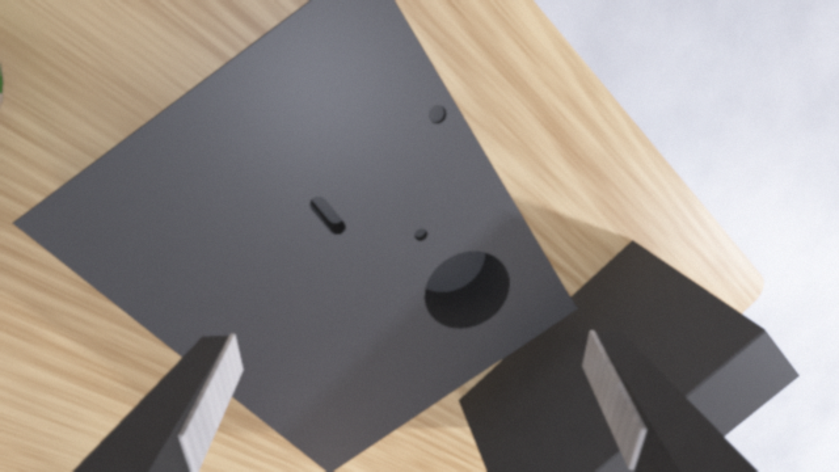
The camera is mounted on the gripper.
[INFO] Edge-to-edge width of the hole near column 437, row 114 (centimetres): 0.8
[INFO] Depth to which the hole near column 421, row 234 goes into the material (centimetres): 0.5
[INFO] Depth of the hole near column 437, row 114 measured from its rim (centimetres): 0.5
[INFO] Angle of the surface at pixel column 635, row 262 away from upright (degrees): 0
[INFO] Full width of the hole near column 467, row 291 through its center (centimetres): 4.5
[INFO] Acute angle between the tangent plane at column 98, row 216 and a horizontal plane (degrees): 0
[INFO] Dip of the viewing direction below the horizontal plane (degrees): 63
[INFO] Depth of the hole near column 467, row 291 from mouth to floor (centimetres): 3.8
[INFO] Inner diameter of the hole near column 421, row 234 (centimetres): 0.7
